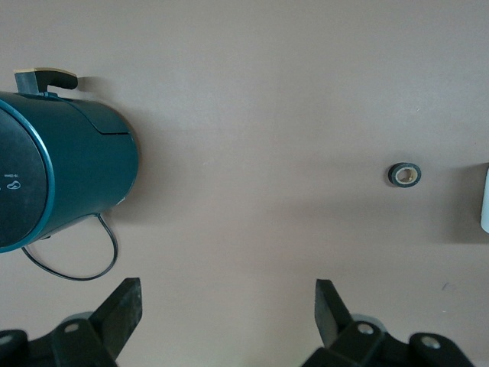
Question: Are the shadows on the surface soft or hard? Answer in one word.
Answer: Soft

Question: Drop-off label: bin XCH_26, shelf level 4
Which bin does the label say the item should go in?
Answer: The item should go in bin XCH_26.

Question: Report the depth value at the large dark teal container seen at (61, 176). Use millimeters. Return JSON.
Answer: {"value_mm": 393}

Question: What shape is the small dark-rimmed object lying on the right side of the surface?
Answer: It is round, like a small ring or disc.

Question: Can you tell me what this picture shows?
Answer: A pale surface holds a teal rounded appliance-like object with a dark cord on the left and a small round object on the right, with black gripper fingers at the bottom edge.

